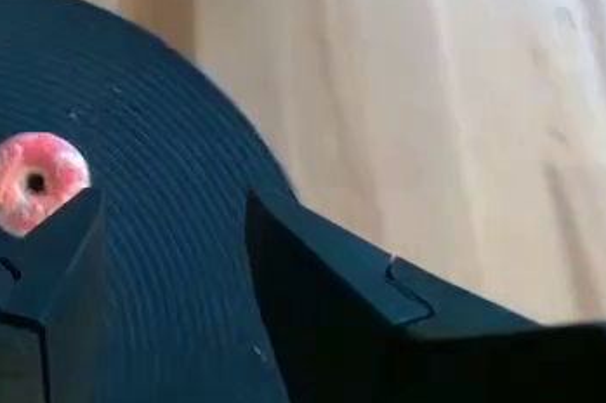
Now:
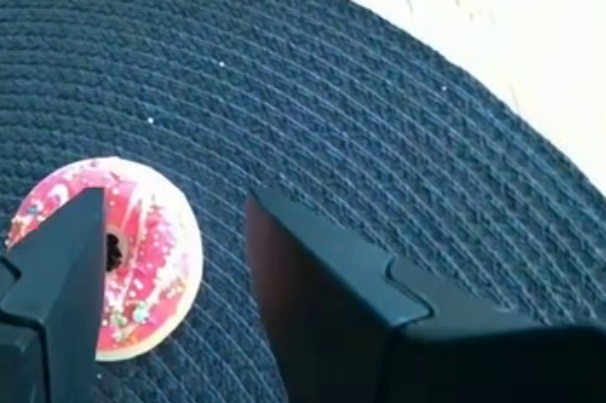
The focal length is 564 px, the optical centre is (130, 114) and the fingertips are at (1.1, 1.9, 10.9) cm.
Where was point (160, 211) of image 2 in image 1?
[70, 164]
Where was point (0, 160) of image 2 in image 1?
out of view
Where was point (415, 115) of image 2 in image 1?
[219, 140]
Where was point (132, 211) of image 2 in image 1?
[55, 162]
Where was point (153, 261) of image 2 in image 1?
[62, 188]
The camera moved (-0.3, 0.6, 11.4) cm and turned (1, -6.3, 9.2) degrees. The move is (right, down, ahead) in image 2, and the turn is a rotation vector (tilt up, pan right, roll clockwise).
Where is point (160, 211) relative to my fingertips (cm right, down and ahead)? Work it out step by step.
Same point in image 1: (70, 164)
Lens distortion: small
Without the rotation = (70, 164) rotated by (-1, 6.3, -9.2) degrees = (141, 178)
Disparity in y = 178 - 211 = -33 px
Pixels from centre = 178 - 114 = 64 px
Depth = (focal length * move down - pixels from centre * move ahead) / disparity = (564 * 0.6 - 64 * 11.4) / (-33) = (338.4 - 729.6) / (-33) = -391.2 / (-33) = 11.9 cm
Right of the camera = (x - centre x) * depth / focal length = (160 - 130) * 11.9 / 564 = 0.6 cm
Down from the camera = (y - centre y) * depth / focal length = (211 - 114) * 11.9 / 564 = 2.0 cm
Offset = (right, down, depth) - fingertips = (0.6, 2.0, 11.9) - (1.1, 1.9, 10.9) = (-0.5, 0.1, 1.0) cm
If I closed now, would that point be between the fingertips? maybe
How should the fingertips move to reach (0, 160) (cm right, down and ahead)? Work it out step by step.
Same point in image 1: out of view, so can't triangulate
Depth: about 15.6 cm
Right of the camera = (x - centre x) * depth / focal length = (0 - 130) * 15.6 / 564 = -3.6 cm
Down from the camera = (y - centre y) * depth / focal length = (160 - 114) * 15.6 / 564 = 1.3 cm
Offset = (right, down, depth) - fingertips = (-3.6, 1.3, 15.6) - (1.1, 1.9, 10.9) = (-4.7, -0.6, 4.7) cm
If I closed now, would that point be between the fingertips? no
